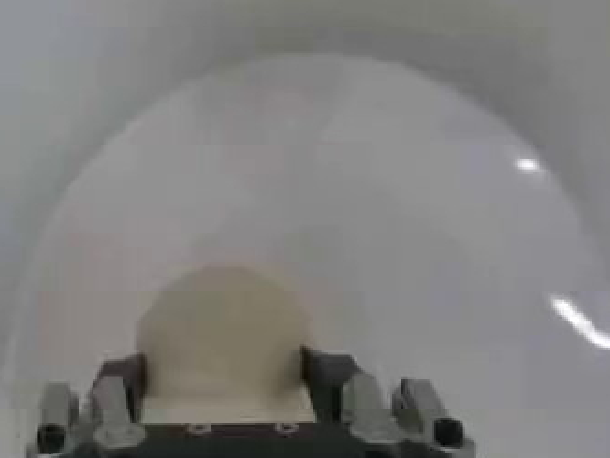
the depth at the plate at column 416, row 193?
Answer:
Somewhere near 327 mm.
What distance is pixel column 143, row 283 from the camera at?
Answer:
285 mm from the camera.
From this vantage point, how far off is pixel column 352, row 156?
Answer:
316 mm, roughly.
